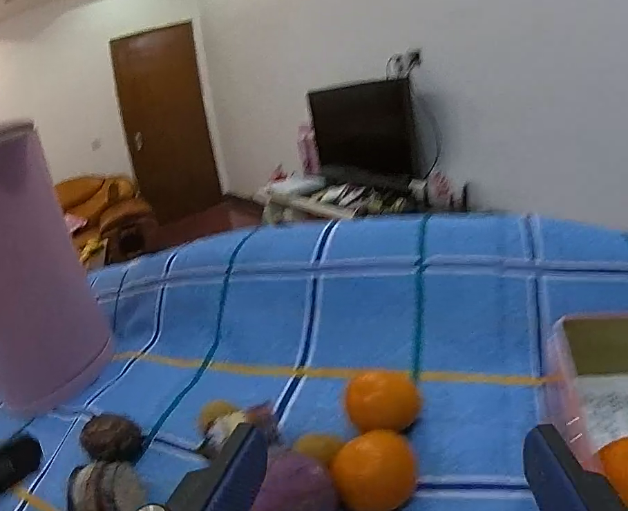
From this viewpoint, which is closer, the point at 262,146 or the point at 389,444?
the point at 389,444

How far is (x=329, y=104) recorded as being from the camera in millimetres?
2054

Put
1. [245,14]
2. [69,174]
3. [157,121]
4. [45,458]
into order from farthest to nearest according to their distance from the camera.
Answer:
[157,121], [69,174], [245,14], [45,458]

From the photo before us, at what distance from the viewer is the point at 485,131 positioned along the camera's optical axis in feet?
4.772

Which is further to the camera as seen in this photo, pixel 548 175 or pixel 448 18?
pixel 448 18

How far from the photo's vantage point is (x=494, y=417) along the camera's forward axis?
0.201m

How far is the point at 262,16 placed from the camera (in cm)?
274.5

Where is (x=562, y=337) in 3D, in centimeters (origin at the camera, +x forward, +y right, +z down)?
(17.7, 12.0, 3.7)

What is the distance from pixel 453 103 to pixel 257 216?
8.429 feet

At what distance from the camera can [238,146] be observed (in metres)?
3.895

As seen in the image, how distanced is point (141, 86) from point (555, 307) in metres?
4.543

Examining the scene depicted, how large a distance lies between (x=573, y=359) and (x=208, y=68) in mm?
4597

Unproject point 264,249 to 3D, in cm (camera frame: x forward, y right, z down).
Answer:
(35.2, -4.1, -0.6)

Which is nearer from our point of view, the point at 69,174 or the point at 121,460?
the point at 121,460

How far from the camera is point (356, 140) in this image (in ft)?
6.453

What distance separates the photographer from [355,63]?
2.007 meters

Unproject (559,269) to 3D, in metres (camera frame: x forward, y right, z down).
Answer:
(0.248, 0.162, 0.005)

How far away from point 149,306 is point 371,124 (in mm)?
1629

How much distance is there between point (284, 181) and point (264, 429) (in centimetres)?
239.0

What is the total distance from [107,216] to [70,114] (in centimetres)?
143.6

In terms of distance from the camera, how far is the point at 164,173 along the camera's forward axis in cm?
424.3

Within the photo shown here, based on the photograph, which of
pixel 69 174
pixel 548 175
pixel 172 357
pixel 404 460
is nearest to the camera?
pixel 404 460

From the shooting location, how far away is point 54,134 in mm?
3571
